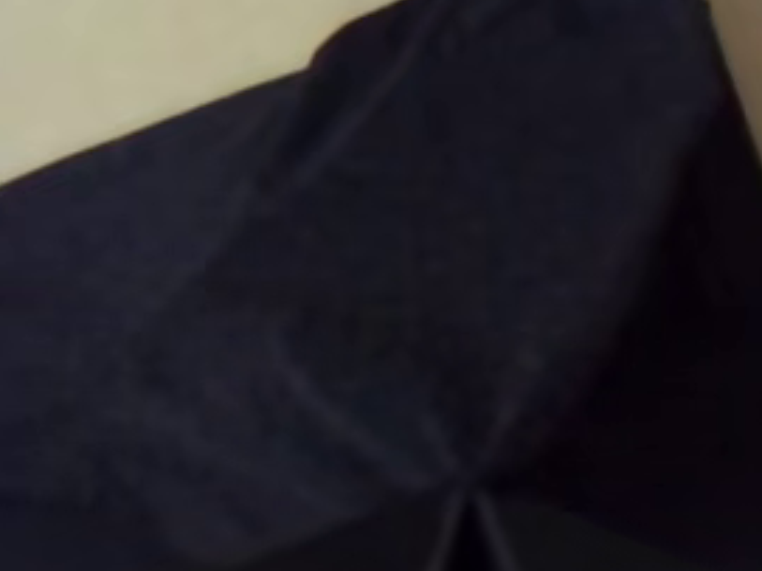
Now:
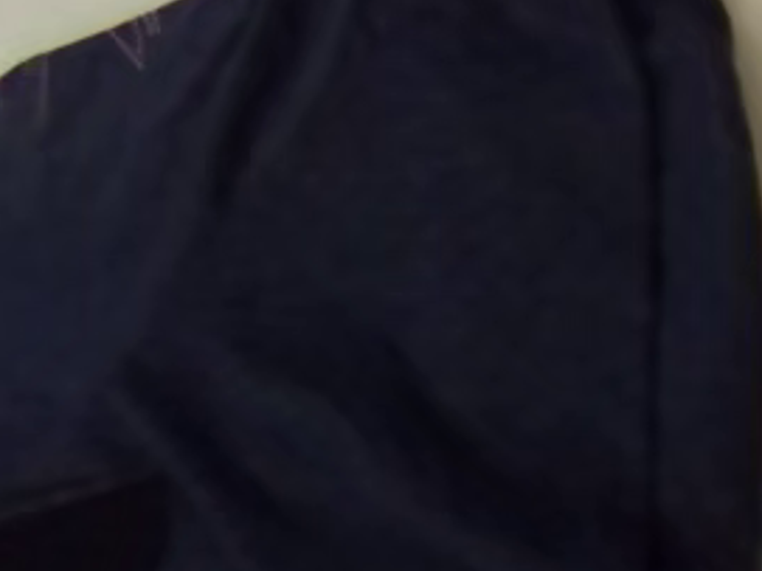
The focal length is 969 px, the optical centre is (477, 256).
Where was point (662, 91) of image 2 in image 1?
[761, 413]
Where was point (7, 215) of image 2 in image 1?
[31, 421]
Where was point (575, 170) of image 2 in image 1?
[663, 491]
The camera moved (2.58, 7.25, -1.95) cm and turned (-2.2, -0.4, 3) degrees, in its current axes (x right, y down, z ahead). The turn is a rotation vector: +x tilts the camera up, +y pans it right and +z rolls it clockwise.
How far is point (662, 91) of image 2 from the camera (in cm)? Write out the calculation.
Match in image 1: (761, 413)
Lens distortion: too large to triangulate
Estimated depth ~ 25.9 cm
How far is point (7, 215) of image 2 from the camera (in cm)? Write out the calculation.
Match in image 1: (31, 421)
Lens distortion: too large to triangulate
Estimated depth ~ 34.5 cm
